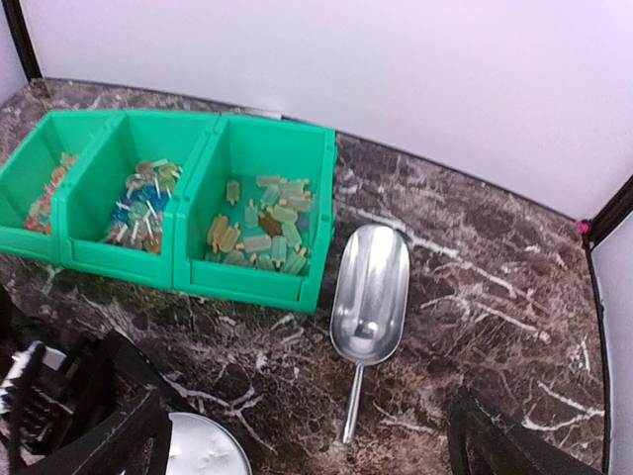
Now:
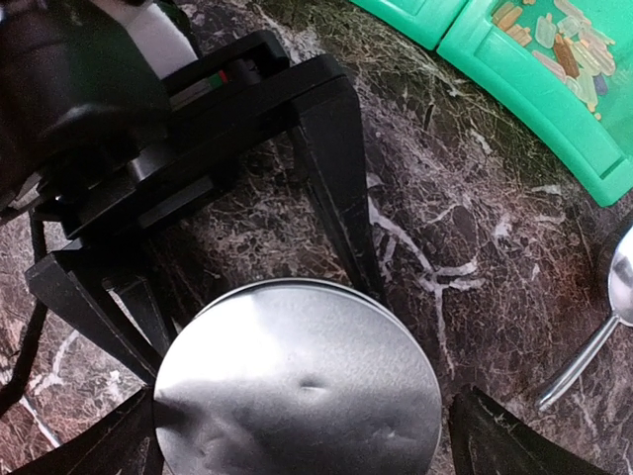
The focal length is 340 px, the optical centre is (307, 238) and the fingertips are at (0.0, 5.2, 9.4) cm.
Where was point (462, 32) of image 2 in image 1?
[179, 274]
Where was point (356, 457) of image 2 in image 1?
out of view
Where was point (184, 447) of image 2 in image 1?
out of view
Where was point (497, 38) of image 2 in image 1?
[196, 267]
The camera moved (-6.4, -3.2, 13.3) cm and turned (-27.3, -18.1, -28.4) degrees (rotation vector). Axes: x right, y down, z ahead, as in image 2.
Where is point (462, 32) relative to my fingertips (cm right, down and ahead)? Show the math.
In image 1: (179, 274)
Lens distortion: too large to triangulate
Estimated depth ≈ 12.3 cm
Right of the camera ≈ 7.0 cm
Down from the camera ≈ -9.3 cm
From the fingertips = (right, down, depth) - fingertips = (7.0, -9.3, 12.3) - (0.0, 5.2, 9.4) = (7.0, -14.5, 2.9) cm
Between the fingers? no
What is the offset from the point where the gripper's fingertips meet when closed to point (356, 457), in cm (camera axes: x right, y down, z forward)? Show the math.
In image 1: out of view, so can't triangulate
Estimated depth ≈ 7.8 cm
Right of the camera ≈ 1.3 cm
Down from the camera ≈ 5.9 cm
From the fingertips = (right, down, depth) - fingertips = (1.3, 5.9, 7.8) - (0.0, 5.2, 9.4) = (1.3, 0.7, -1.6) cm
Between the fingers? yes
